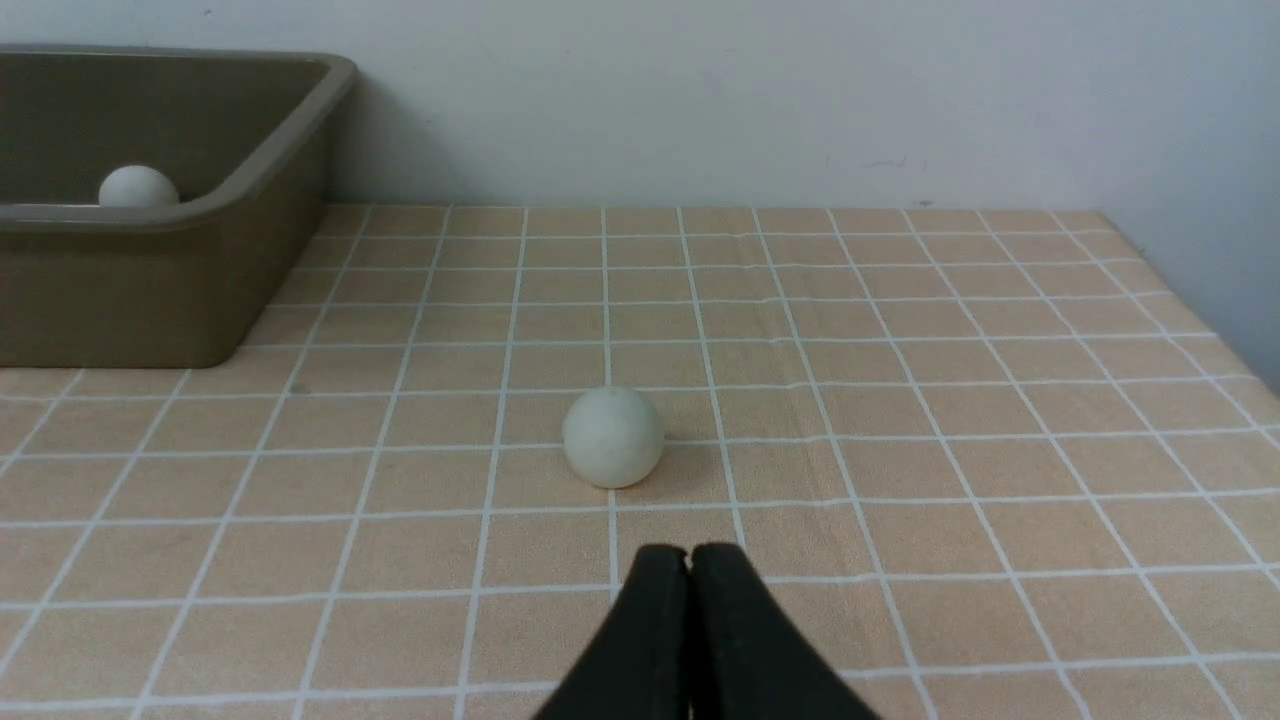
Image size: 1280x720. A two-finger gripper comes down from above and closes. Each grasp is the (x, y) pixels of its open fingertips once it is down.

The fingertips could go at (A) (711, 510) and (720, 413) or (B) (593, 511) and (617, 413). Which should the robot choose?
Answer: B

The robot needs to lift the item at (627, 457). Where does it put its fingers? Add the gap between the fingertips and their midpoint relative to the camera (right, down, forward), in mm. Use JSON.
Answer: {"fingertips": [[554, 446], [674, 475]], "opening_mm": 51, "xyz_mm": [-18, 33, 356]}

